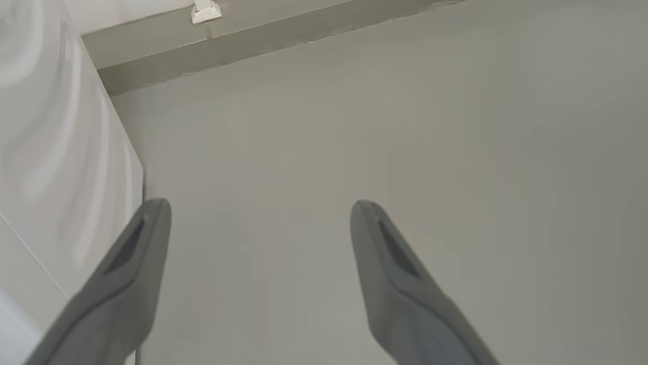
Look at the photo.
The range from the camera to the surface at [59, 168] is 43.4 cm.
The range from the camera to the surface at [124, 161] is 68.0 cm.
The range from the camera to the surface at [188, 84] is 106.8 cm.
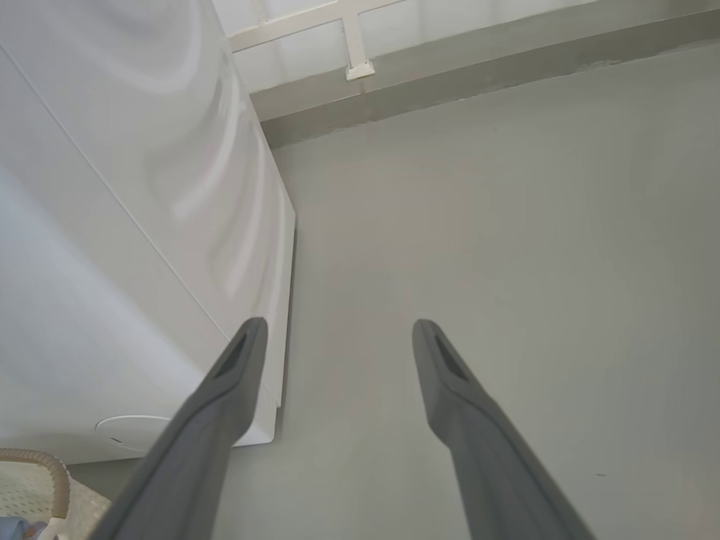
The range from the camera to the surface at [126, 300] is 21.7 cm.
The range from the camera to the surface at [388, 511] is 34.3 cm.
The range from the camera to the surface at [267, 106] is 103.0 cm.
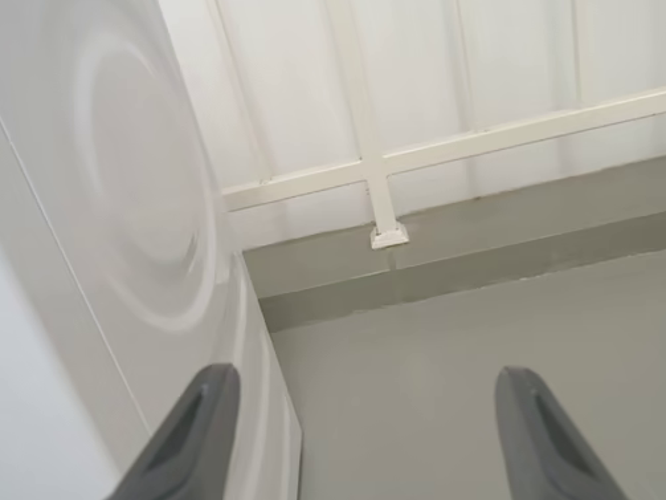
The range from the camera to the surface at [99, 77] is 49.7 cm.
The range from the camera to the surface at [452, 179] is 139.5 cm.
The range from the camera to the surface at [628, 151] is 137.3 cm.
